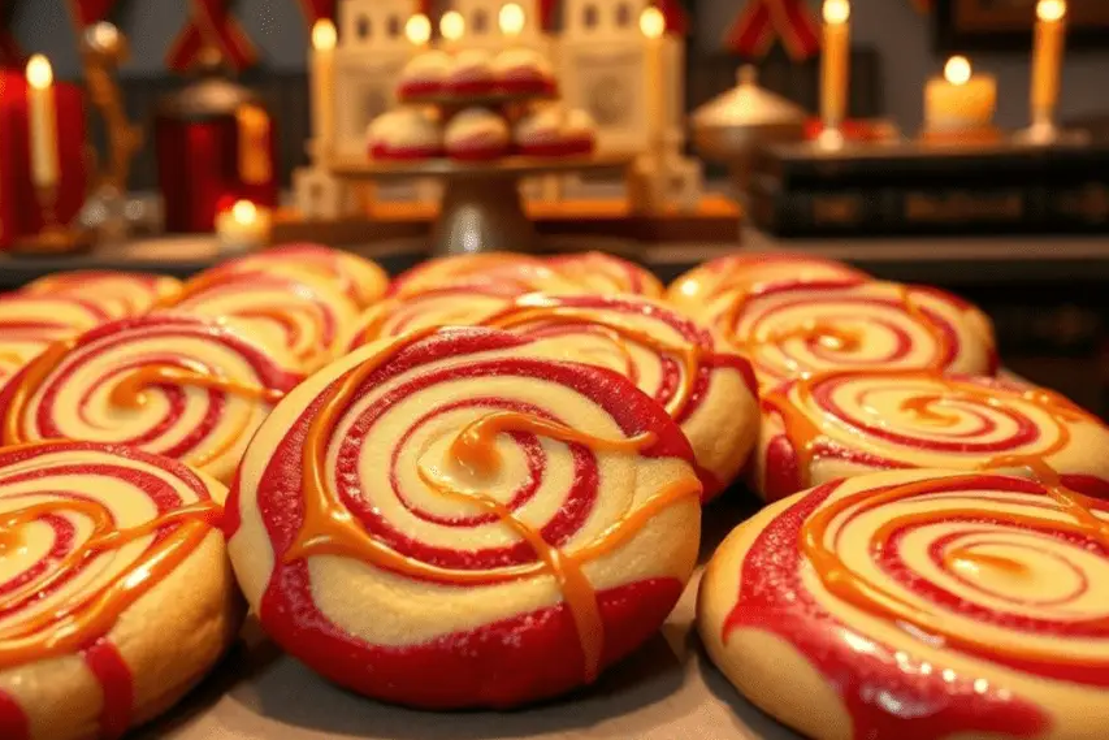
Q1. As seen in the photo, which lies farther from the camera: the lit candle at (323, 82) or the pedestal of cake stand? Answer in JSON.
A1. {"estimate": "lit candle"}

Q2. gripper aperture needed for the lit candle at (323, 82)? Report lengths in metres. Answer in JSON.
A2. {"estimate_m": 0.02}

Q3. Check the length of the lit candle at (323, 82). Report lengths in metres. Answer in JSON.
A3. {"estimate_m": 0.13}

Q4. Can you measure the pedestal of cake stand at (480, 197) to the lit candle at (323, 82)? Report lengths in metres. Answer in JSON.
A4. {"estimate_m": 0.28}

